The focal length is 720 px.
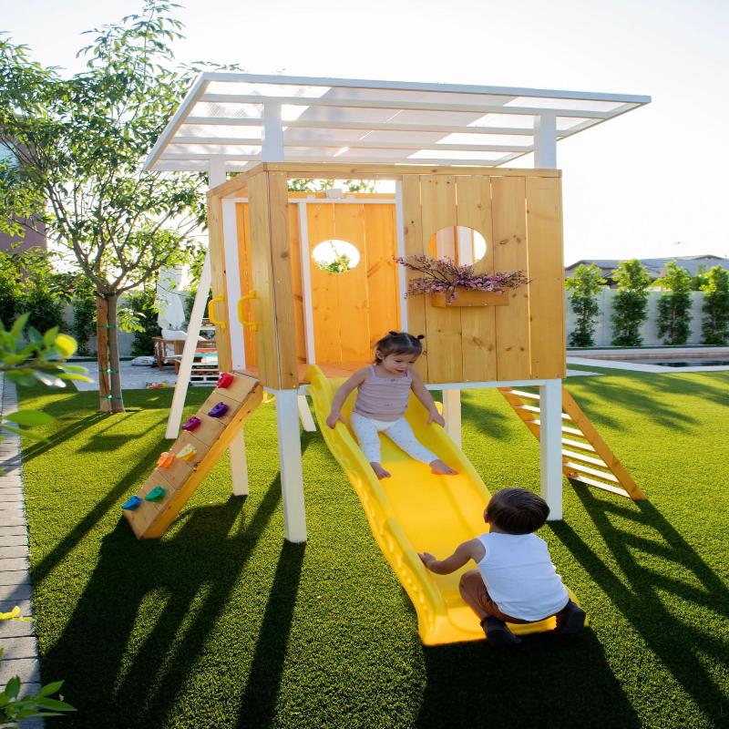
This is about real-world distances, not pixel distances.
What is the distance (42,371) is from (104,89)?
10.3 meters

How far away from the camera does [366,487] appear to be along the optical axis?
14.7 ft

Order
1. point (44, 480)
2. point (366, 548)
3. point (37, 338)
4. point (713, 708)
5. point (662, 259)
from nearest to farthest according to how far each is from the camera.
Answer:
point (37, 338)
point (713, 708)
point (366, 548)
point (44, 480)
point (662, 259)

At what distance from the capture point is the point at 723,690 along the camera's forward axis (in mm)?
3326

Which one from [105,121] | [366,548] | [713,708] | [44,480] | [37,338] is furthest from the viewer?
[105,121]

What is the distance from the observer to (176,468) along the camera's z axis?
18.8ft

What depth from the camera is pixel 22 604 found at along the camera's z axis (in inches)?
174

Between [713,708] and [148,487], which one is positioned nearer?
[713,708]

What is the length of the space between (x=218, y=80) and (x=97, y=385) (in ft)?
38.8

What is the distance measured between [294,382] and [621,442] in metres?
4.96

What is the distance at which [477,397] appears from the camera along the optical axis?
488 inches

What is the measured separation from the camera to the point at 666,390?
504 inches

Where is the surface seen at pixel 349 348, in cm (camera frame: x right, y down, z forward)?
(-16, -17, 779)

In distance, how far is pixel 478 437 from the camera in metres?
9.00

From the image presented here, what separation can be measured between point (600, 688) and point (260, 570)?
7.80 ft

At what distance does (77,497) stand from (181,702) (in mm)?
3792

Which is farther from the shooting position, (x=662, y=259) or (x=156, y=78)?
(x=662, y=259)

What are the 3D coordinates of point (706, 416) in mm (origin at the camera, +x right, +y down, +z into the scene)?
(4790, 734, 10086)

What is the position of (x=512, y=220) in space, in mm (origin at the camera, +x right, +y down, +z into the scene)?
(1156, -1121, 5625)

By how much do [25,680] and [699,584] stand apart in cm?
387

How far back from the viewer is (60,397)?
42.9ft

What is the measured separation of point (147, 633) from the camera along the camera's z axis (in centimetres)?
402

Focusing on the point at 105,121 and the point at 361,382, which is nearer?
the point at 361,382
